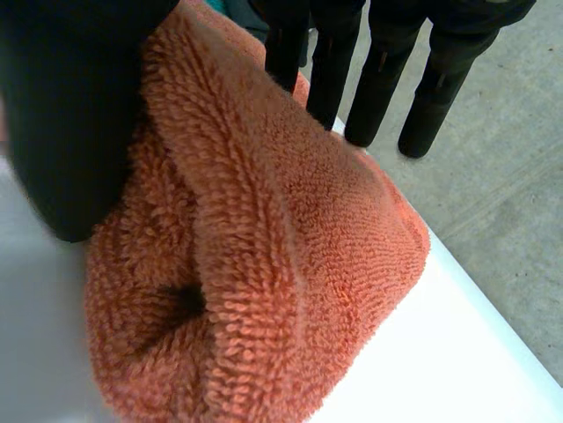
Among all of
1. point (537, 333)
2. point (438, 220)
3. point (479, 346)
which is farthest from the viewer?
point (438, 220)

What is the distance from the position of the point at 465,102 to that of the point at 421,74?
10.7 cm

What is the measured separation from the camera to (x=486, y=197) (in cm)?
57.0

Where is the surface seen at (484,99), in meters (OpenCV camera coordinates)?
(0.355, -0.189, 0.592)

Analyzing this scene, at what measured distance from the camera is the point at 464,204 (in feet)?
1.934

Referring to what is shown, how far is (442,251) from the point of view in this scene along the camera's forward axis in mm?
538

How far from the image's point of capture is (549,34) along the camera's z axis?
54.7 cm

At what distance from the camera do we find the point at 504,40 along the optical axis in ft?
1.921

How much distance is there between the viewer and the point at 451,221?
0.599 meters

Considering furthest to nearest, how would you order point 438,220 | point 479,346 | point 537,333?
point 438,220
point 537,333
point 479,346

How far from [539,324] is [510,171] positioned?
236 mm

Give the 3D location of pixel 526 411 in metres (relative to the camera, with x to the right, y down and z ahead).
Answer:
(0.202, 0.165, 0.280)

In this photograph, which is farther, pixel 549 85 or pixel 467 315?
pixel 549 85

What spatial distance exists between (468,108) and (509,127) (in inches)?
2.96

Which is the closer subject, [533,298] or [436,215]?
[533,298]

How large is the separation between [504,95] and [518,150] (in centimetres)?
9.8

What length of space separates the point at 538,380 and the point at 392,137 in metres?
0.452

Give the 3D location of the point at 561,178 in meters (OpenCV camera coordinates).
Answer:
(0.424, -0.045, 0.514)

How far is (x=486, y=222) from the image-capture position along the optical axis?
1.858ft

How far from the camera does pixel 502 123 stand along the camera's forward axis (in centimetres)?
57.0

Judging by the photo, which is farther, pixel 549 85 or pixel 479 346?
pixel 549 85

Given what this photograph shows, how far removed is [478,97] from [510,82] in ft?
0.165

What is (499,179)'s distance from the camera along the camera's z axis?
0.563 meters
